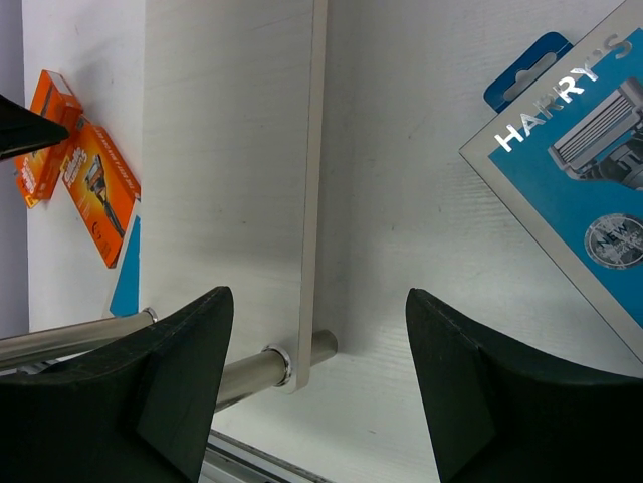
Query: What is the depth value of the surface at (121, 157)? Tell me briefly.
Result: The depth of the surface at (121, 157) is 20.1 inches.
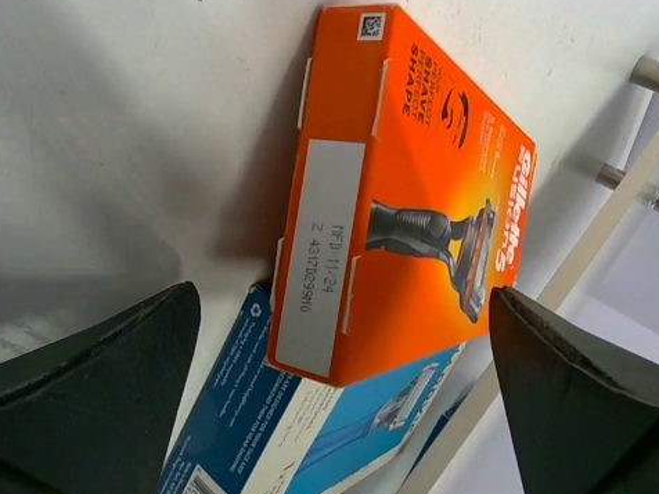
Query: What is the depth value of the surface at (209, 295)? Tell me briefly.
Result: The depth of the surface at (209, 295) is 6.9 inches.
